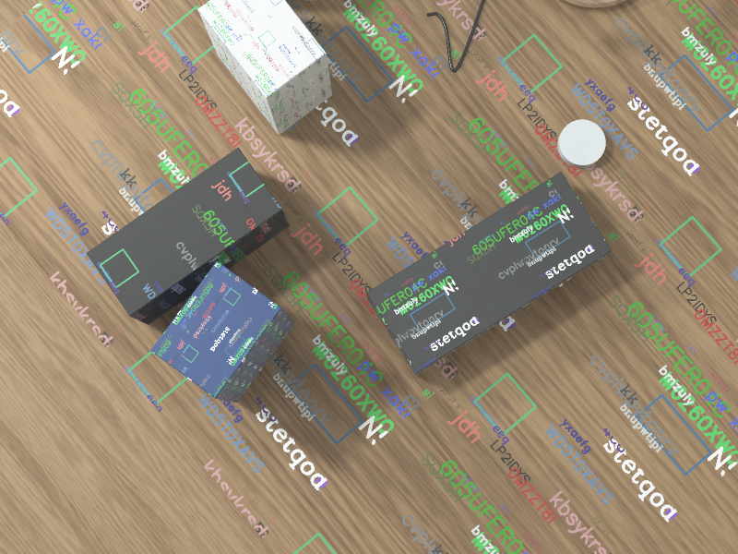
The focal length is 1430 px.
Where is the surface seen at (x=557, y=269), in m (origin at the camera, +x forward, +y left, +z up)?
(1.252, -0.165, 0.007)

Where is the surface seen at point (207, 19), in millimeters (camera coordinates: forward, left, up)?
(1179, 133, 212)

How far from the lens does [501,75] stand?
52.18 inches

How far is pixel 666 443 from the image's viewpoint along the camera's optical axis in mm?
1288

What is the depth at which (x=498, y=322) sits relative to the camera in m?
1.28

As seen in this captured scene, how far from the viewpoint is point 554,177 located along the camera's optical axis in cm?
126.1

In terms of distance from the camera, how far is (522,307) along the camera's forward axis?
1.29 meters

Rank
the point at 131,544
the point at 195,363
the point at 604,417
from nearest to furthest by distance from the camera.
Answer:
1. the point at 195,363
2. the point at 604,417
3. the point at 131,544

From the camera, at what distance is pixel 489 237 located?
49.43 inches

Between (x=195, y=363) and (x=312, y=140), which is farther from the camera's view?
(x=312, y=140)

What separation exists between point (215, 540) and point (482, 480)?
710 millimetres

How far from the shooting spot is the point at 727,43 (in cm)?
132.7

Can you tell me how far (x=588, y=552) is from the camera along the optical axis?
1.28 m

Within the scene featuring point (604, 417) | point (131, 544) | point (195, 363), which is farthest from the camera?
point (131, 544)

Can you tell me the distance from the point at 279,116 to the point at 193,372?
26.1 cm

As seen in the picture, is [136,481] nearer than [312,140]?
No

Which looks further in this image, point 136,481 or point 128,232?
point 136,481

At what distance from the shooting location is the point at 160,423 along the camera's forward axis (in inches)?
75.62

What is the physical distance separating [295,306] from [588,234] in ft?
0.89

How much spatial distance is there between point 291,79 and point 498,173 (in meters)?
0.24

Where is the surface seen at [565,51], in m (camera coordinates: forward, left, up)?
(1.327, -0.182, 0.209)

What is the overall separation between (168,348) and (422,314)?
240 millimetres

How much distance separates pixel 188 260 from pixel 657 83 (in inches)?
18.31
